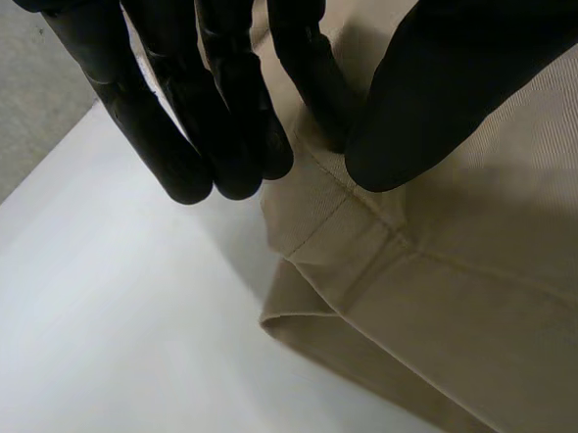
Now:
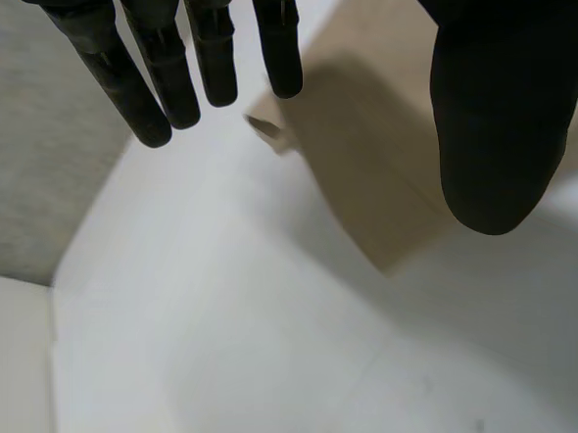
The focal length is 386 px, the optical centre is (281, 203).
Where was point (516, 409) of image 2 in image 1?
out of view
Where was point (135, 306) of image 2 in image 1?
[2, 335]
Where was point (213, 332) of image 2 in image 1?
[80, 397]
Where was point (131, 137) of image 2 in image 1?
[71, 129]
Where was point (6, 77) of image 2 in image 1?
out of view
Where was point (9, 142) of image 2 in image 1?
out of view
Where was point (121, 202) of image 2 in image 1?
[35, 199]
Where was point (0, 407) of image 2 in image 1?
out of view
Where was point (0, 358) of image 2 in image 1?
out of view
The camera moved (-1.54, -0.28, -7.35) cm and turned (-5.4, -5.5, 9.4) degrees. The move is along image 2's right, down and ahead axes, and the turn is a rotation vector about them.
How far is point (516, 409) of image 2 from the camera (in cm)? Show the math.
Same point in image 1: out of view, so can't triangulate
Depth ≈ 14.1 cm
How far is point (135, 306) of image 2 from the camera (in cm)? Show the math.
Same point in image 1: (2, 335)
Lens distortion: small
Corrected for the turn = (2, 335) rotated by (5.4, 5.5, -9.4) degrees = (82, 326)
Shift in x = 82 - 135 = -53 px
Pixels from centre = 82 - 281 = -199 px
Depth = (focal length · move right - pixels from centre · move ahead) / shift = (386 · (-1.54) - (-199) · (-7.35)) / (-53) = (-594.44 - 1462.65) / (-53) = -2057.09 / (-53) = 38.8 cm
